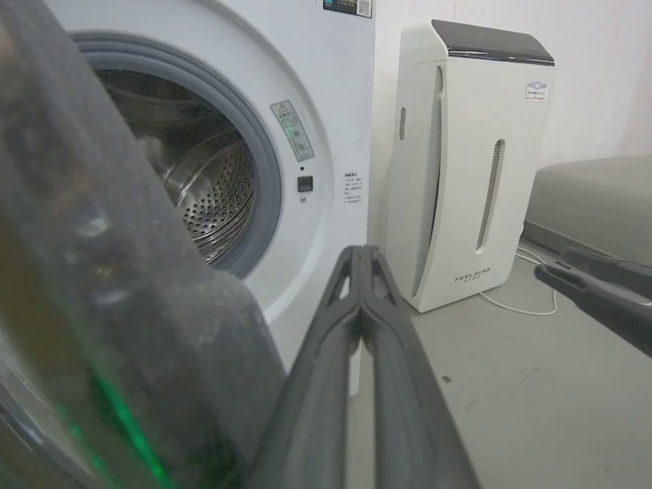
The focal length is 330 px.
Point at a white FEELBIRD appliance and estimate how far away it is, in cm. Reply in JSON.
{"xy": [475, 70], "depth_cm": 72.3}
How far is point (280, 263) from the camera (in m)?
0.503
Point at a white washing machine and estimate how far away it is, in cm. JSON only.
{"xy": [245, 68], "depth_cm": 38.3}
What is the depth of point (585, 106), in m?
1.385
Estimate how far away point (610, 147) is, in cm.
159.3
